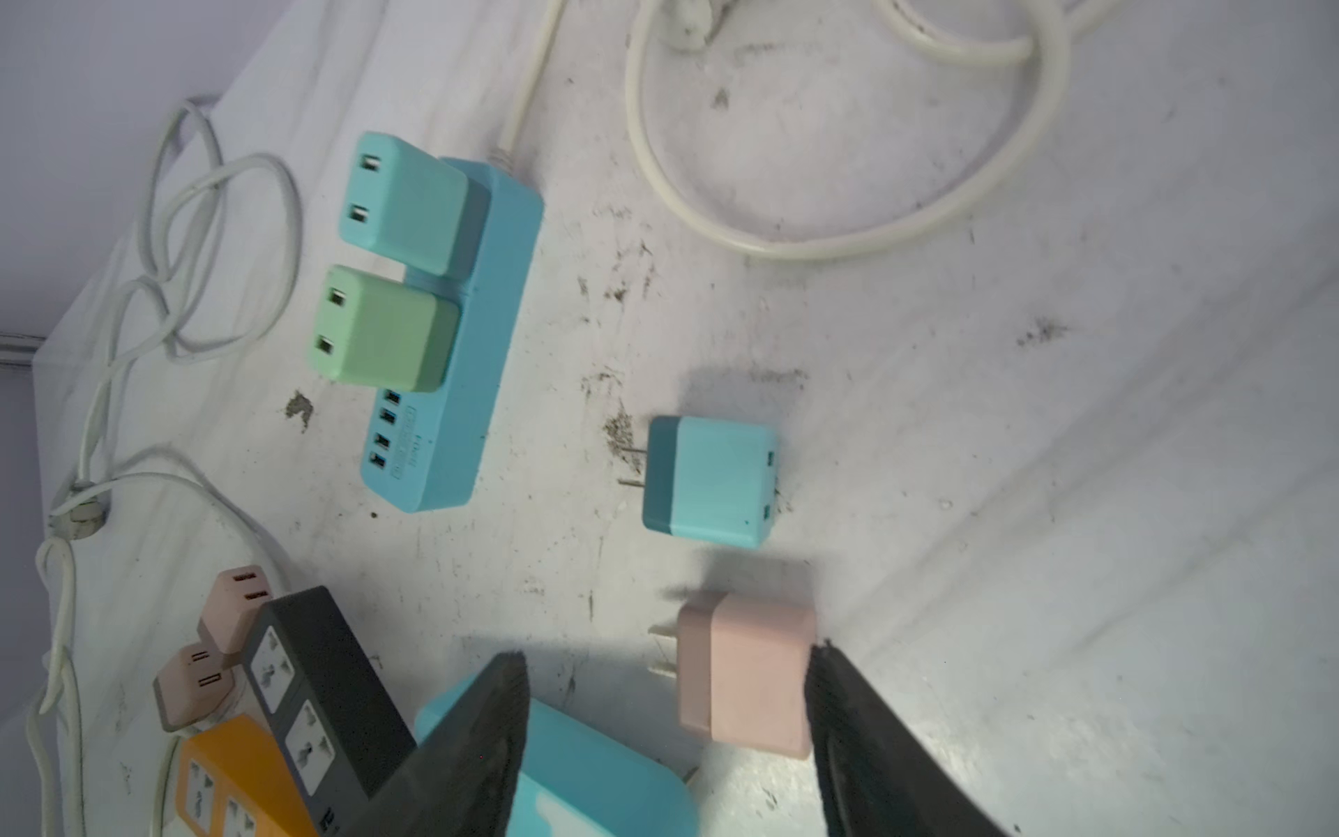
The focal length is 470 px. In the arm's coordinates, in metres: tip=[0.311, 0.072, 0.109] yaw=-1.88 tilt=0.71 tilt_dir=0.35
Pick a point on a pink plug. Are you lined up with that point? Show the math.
Pink plug: pixel (747, 675)
Where the gripper would land if it went straight down: (776, 562)
Gap right in the image: about -0.004 m
Gap up in the image: about -0.030 m
Image right, in the arm's axes = (cos(yaw), sin(yaw)) = (cos(-1.88), sin(-1.88)) = (-0.304, -0.953)
Image up, in the arm's axes = (-sin(yaw), cos(yaw)) = (0.953, -0.304)
Move = gap right * image right + gap up * image up = -0.004 * (-0.304, -0.953) + (-0.030) * (0.953, -0.304) = (-0.027, 0.013) m
Goal = tip + move = (0.311, 0.072) + (-0.027, 0.013) = (0.284, 0.085) m
Distance to move = sqrt((-0.027)^2 + 0.013^2) = 0.030 m
Lined up (within 0.02 m)? 0.030 >= 0.02, so no
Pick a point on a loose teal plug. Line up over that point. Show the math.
Loose teal plug: pixel (710, 483)
Where the gripper would land if it went straight down: (776, 562)
Gap right in the image: about -0.016 m
Gap up in the image: about 0.030 m
Image right, in the arm's axes = (cos(yaw), sin(yaw)) = (cos(-1.88), sin(-1.88)) = (-0.304, -0.953)
Image up, in the arm's axes = (-sin(yaw), cos(yaw)) = (0.953, -0.304)
Move = gap right * image right + gap up * image up = -0.016 * (-0.304, -0.953) + 0.030 * (0.953, -0.304) = (0.033, 0.006) m
Goal = tip + move = (0.311, 0.072) + (0.033, 0.006) = (0.344, 0.078) m
Distance to move = sqrt(0.033^2 + 0.006^2) = 0.034 m
Lined up already (within 0.02 m)? 0.034 >= 0.02, so no
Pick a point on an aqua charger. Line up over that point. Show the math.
Aqua charger: pixel (406, 204)
Where the gripper would land if it went straight down: (776, 562)
Gap right in the image: about -0.119 m
Gap up in the image: about 0.128 m
Image right, in the arm's axes = (cos(yaw), sin(yaw)) = (cos(-1.88), sin(-1.88)) = (-0.304, -0.953)
Image up, in the arm's axes = (-sin(yaw), cos(yaw)) = (0.953, -0.304)
Move = gap right * image right + gap up * image up = -0.119 * (-0.304, -0.953) + 0.128 * (0.953, -0.304) = (0.158, 0.074) m
Goal = tip + move = (0.311, 0.072) + (0.158, 0.074) = (0.469, 0.146) m
Distance to move = sqrt(0.158^2 + 0.074^2) = 0.174 m
Lined up already (within 0.02 m)? 0.174 >= 0.02, so no
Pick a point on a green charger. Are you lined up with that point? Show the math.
Green charger: pixel (385, 331)
Where the gripper would land if it went straight down: (776, 562)
Gap right in the image: about -0.135 m
Gap up in the image: about 0.085 m
Image right, in the arm's axes = (cos(yaw), sin(yaw)) = (cos(-1.88), sin(-1.88)) = (-0.304, -0.953)
Image up, in the arm's axes = (-sin(yaw), cos(yaw)) = (0.953, -0.304)
Move = gap right * image right + gap up * image up = -0.135 * (-0.304, -0.953) + 0.085 * (0.953, -0.304) = (0.122, 0.103) m
Goal = tip + move = (0.311, 0.072) + (0.122, 0.103) = (0.433, 0.175) m
Distance to move = sqrt(0.122^2 + 0.103^2) = 0.160 m
Lined up (within 0.02 m)? 0.160 >= 0.02, so no
